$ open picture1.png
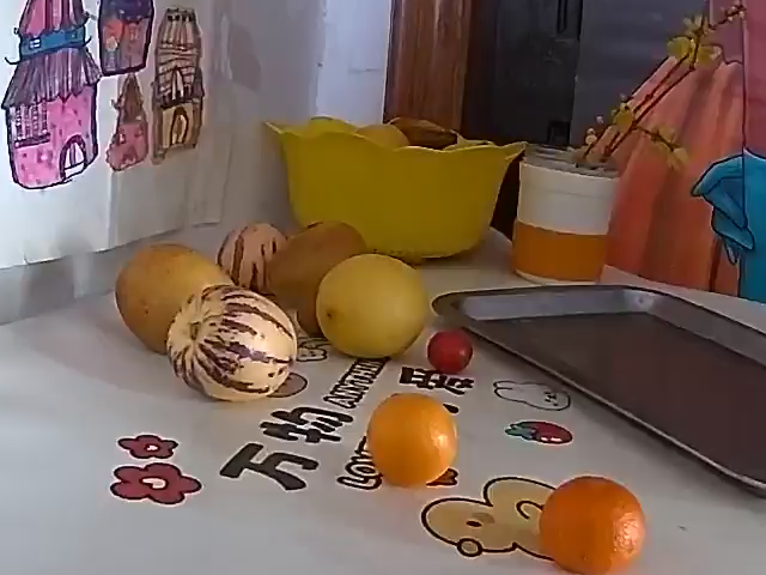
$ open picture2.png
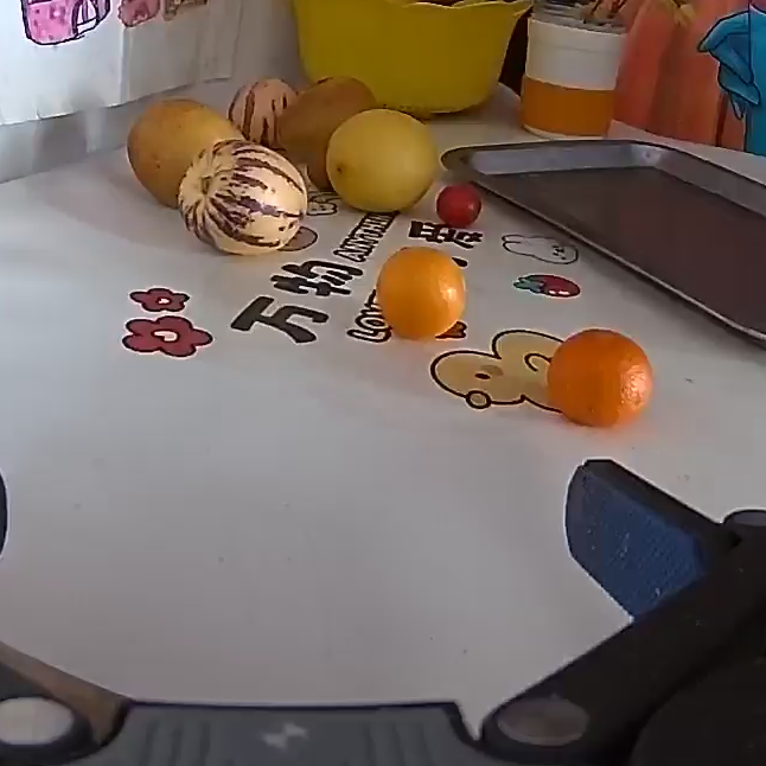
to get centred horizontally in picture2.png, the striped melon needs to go right.
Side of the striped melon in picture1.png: left.
